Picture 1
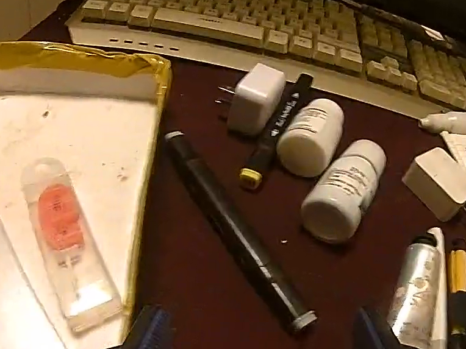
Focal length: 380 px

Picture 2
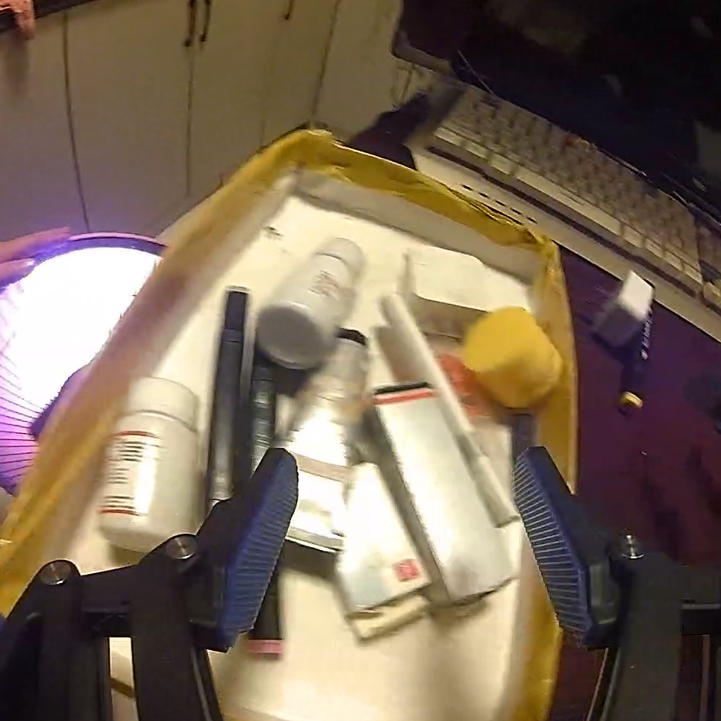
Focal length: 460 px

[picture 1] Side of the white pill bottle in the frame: right.
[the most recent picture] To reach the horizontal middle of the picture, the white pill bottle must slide right.
